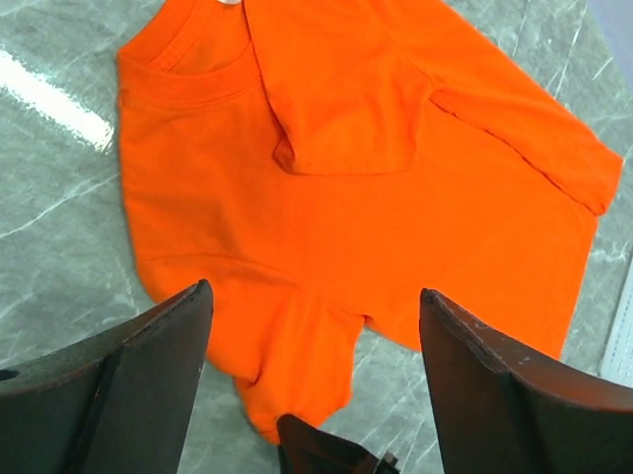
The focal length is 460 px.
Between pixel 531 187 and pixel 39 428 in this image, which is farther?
pixel 531 187

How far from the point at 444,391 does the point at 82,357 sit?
3.28 inches

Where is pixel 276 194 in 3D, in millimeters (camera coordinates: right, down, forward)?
(-31, -33, 366)

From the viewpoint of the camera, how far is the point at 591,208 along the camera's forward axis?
61.5 cm

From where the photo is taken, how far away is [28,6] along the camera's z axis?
0.274m

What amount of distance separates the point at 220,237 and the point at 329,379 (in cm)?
16.4

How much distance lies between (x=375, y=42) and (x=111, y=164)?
0.236 meters

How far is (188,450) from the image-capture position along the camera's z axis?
35.1cm

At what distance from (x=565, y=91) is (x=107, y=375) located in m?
0.637

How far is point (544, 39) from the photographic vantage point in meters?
0.537

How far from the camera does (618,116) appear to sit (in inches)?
25.42

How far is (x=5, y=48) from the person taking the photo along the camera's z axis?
0.270 m

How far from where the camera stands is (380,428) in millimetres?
454

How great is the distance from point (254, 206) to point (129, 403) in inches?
10.68

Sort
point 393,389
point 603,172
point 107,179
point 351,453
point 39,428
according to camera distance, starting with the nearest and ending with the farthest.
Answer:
point 39,428 → point 107,179 → point 351,453 → point 393,389 → point 603,172

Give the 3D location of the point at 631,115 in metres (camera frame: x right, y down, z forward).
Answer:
(0.473, -0.183, 0.666)

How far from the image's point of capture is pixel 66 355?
0.292 feet

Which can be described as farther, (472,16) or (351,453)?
(472,16)

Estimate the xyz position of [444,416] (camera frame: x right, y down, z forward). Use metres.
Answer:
(0.033, 0.046, 0.115)

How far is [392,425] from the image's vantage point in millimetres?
463

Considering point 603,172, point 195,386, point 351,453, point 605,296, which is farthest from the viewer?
point 605,296

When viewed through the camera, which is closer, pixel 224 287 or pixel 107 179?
pixel 107 179

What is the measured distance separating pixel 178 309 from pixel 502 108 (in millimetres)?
467
